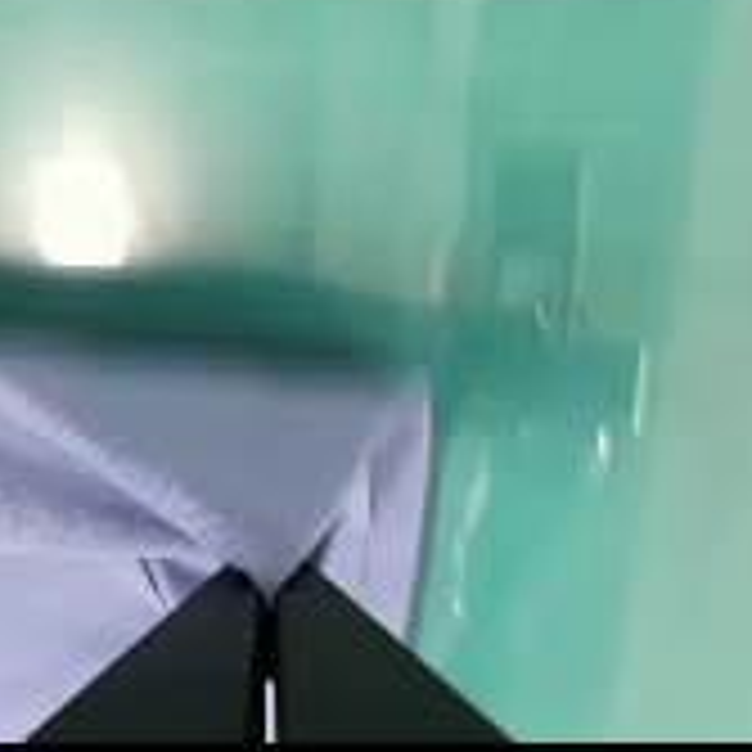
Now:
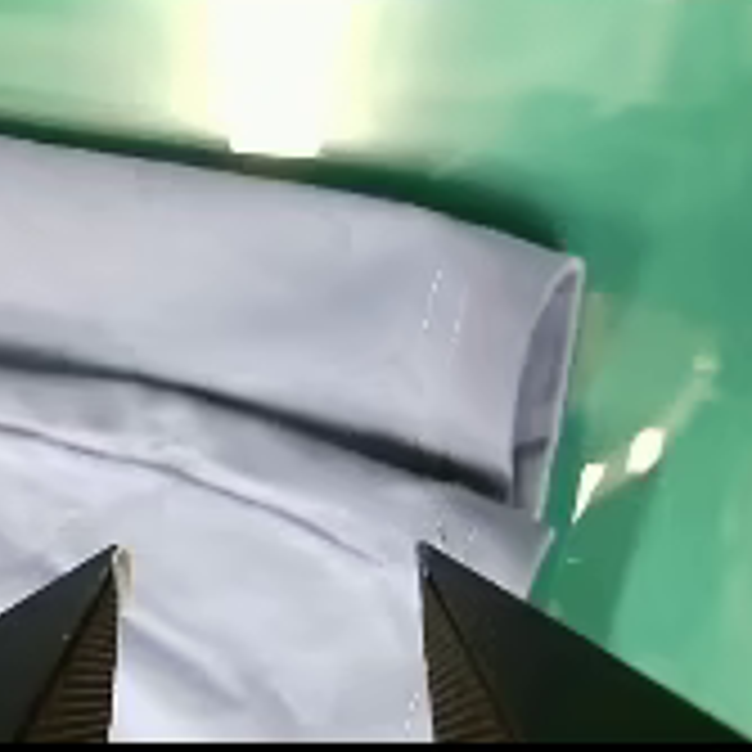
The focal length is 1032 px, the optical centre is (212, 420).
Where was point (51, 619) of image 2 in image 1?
on the gripper
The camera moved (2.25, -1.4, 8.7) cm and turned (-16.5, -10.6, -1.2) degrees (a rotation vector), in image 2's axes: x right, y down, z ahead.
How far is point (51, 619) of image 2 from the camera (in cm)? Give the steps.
In image 1: it moves with the camera, so can't triangulate
Depth by eye ≈ 13.6 cm
